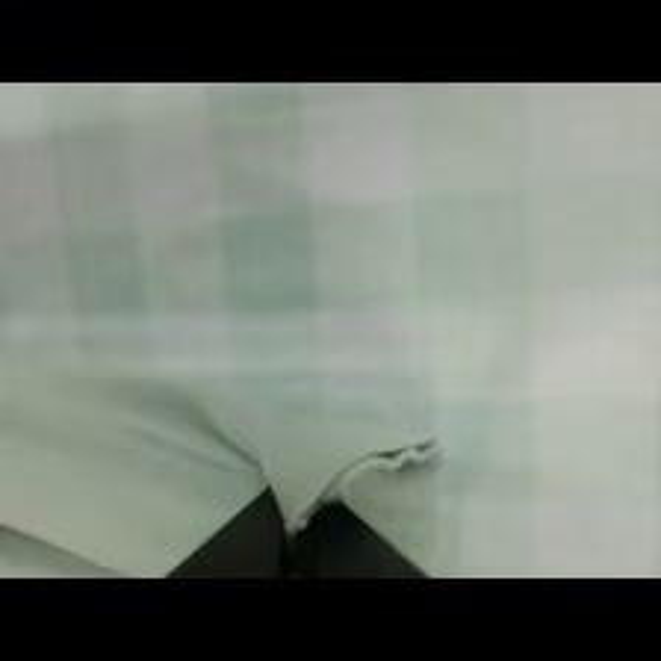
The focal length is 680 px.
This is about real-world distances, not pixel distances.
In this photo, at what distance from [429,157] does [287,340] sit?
0.302 ft

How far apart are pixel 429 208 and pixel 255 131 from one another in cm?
7.9

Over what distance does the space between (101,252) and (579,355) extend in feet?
0.684

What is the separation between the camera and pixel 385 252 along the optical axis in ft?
0.871

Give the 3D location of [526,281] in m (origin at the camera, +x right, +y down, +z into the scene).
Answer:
(0.087, -0.031, 0.246)

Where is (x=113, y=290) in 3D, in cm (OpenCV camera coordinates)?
(-8.0, -3.6, 31.3)

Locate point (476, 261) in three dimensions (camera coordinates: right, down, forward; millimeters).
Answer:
(71, -40, 253)

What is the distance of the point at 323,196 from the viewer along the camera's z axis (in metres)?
0.270

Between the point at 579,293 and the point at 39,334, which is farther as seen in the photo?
the point at 39,334

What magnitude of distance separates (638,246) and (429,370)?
8.5 cm

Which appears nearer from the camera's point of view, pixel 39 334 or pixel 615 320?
pixel 615 320

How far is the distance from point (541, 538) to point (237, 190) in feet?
0.611

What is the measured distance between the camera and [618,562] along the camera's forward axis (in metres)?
0.255

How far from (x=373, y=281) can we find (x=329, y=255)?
0.021 m

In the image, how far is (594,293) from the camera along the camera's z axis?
238 millimetres

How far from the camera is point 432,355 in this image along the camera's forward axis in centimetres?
26.6

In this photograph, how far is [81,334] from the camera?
12.91 inches

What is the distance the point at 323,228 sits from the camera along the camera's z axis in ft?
0.896

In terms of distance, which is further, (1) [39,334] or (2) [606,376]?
(1) [39,334]

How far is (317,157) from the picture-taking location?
0.881ft

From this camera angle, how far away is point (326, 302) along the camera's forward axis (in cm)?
27.8
